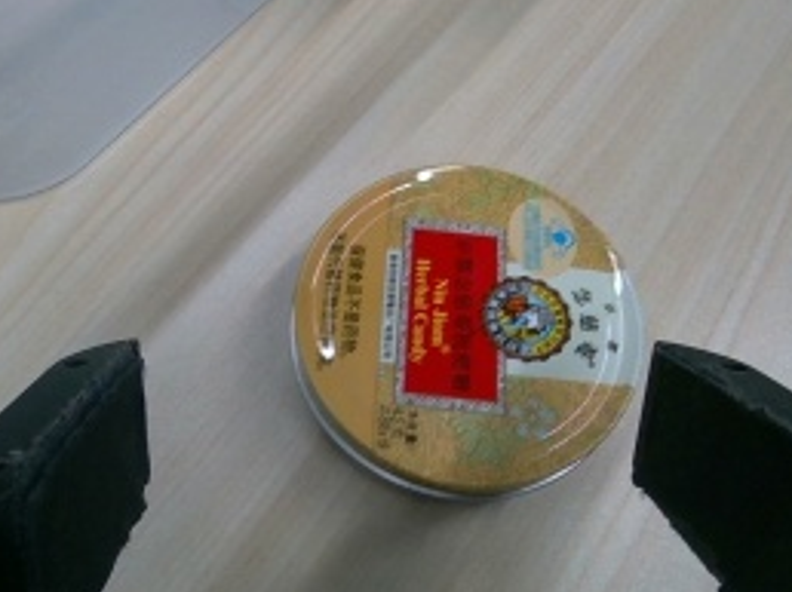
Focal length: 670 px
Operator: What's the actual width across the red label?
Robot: 1.5 cm
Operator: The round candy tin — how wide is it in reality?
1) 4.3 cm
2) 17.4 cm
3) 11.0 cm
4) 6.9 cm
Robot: 4) 6.9 cm
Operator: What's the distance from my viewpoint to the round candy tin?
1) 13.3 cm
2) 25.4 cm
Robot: 1) 13.3 cm
